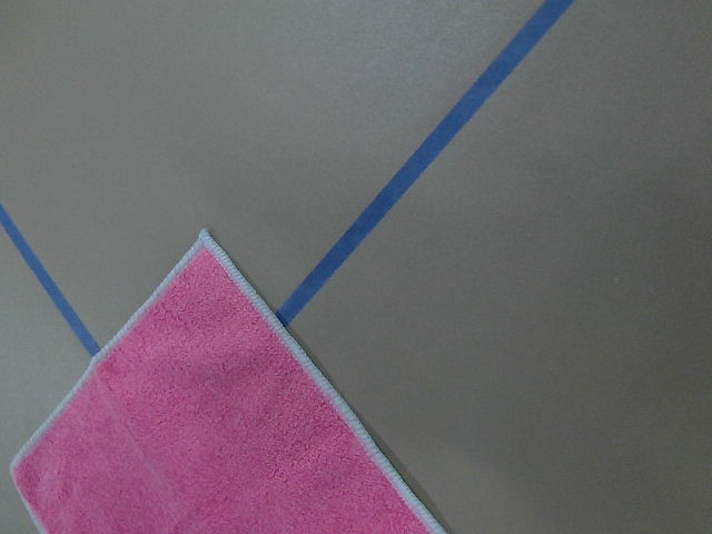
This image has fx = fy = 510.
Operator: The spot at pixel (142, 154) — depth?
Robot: Around 32.7 centimetres
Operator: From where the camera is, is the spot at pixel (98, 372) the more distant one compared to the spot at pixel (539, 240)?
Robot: Yes
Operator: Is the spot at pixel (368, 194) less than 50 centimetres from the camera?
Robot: Yes
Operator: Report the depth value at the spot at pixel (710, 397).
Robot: Around 20.6 centimetres
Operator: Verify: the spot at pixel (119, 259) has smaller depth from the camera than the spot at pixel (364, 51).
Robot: No
